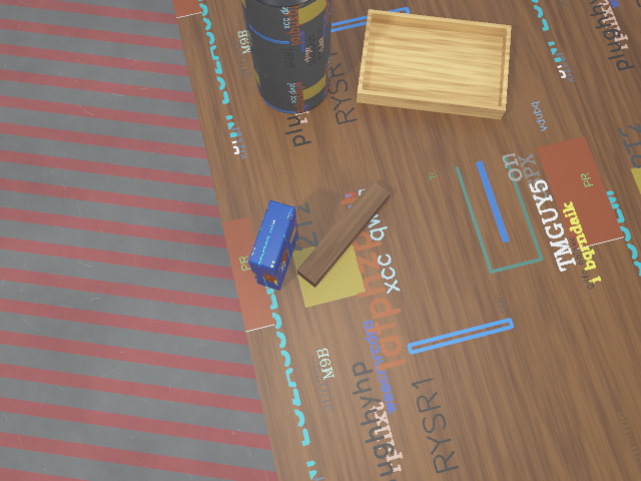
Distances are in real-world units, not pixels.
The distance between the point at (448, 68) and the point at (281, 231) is 7.5 in.
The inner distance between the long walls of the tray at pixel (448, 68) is 2.5 in.
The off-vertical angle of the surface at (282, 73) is 0 deg.
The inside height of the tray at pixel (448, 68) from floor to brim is 0.4 in.
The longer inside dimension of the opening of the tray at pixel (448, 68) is 3.9 in.
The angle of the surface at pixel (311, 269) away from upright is 90 deg.
